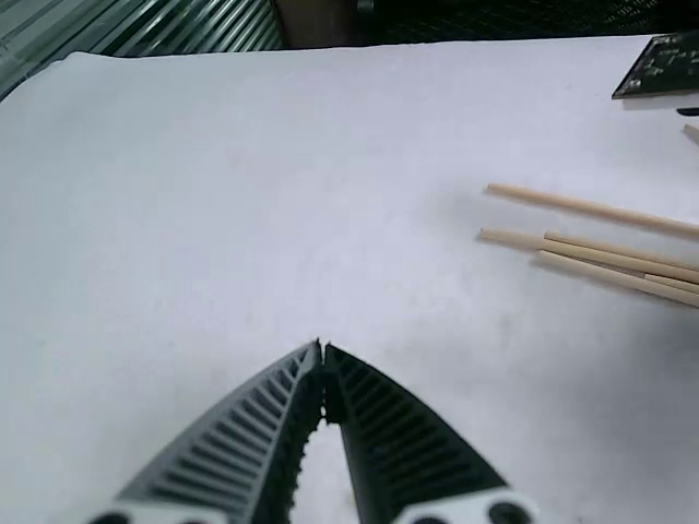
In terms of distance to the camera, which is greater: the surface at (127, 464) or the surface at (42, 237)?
surface at (42, 237)
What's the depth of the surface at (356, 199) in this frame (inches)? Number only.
12.6
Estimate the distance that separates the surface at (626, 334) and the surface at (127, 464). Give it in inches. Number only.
9.4
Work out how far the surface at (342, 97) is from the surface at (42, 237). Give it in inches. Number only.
9.7
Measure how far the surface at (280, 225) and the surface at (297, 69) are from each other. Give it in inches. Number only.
7.8
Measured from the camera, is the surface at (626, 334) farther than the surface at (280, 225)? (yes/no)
No.
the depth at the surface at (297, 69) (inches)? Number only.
17.5
